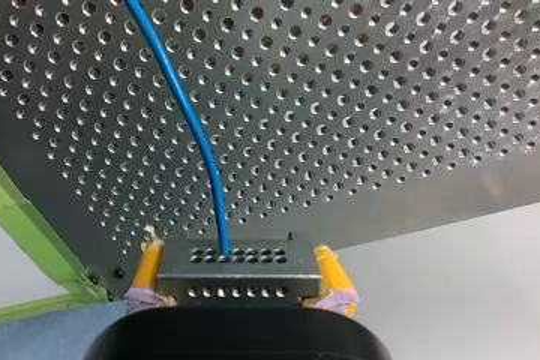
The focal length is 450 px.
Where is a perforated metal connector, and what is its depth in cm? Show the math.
Location: (267, 275)
Opposite edges: (161, 270), (317, 270)
Apparent size = 317 - 161 = 156 px
Real size ≈ 4.2 cm
Distance from the camera = focal length * real size / apparent size = 450 * 4.2 / 156 = 12.1 cm
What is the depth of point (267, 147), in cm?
35.8
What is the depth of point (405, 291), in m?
0.476
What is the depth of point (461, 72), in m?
0.318
